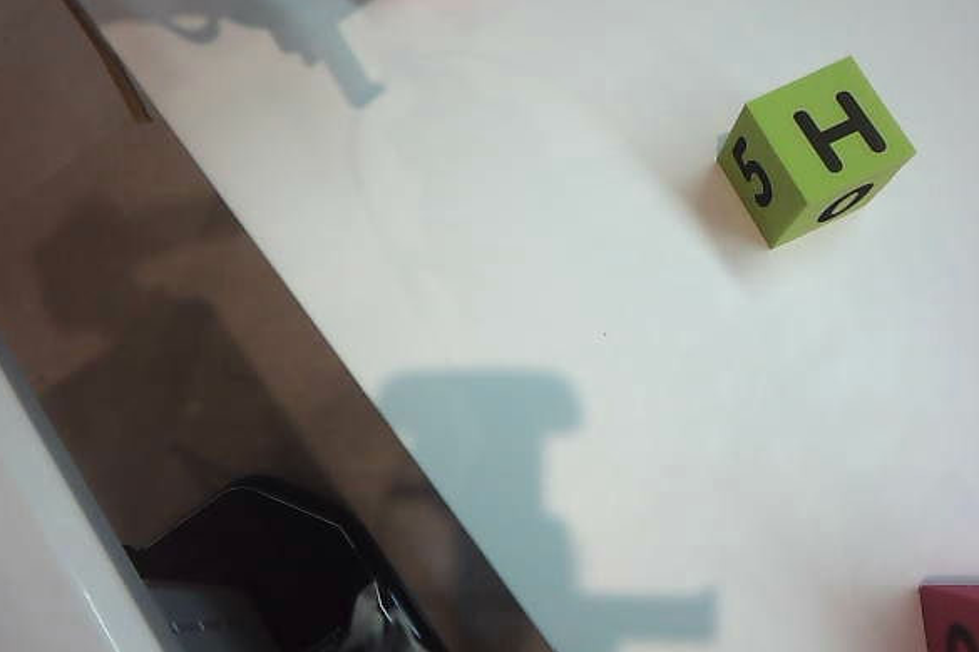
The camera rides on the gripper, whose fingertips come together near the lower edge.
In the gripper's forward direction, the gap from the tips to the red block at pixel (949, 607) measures 5 inches.
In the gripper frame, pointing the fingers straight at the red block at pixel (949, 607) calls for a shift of 8 inches to the right and 6 inches down.
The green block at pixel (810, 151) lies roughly 11 inches from the fingertips.
